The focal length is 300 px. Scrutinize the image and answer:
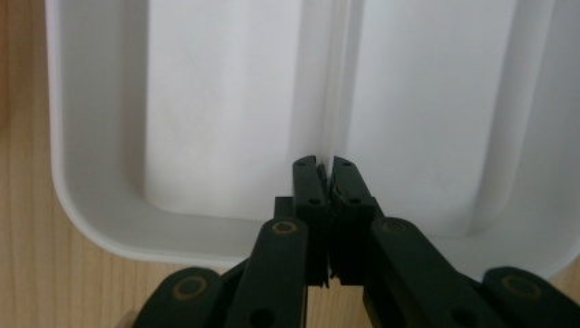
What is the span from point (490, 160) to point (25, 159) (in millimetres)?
201

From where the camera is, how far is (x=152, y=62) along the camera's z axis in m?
0.104

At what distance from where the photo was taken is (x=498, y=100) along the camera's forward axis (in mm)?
123

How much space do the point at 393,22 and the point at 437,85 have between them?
30 mm

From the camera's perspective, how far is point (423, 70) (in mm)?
113

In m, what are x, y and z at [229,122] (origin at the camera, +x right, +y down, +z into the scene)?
(-0.023, -0.016, 0.113)

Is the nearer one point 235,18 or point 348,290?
point 235,18

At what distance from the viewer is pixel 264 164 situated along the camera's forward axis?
0.382 feet

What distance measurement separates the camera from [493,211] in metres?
0.130

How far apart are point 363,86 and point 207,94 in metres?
0.058

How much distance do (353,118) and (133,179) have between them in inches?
3.44

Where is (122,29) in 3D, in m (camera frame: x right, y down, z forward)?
(-0.055, -0.045, 0.097)

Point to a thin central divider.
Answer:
(337, 103)

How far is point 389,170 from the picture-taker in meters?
0.117

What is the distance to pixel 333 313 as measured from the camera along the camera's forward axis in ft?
0.424

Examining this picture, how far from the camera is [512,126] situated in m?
0.125

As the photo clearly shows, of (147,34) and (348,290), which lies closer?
(147,34)

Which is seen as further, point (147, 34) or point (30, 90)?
point (30, 90)
